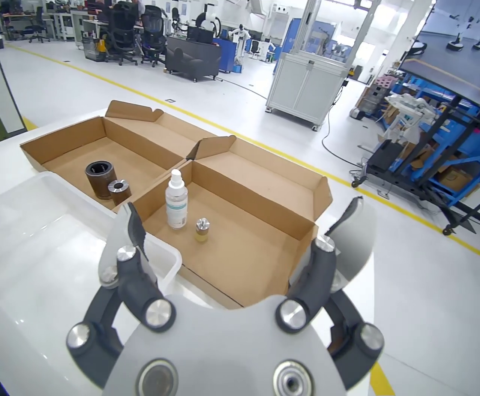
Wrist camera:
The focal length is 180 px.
camera-to-brass-coloured fitting distance - 338mm.
the bottle est. width - 38mm.
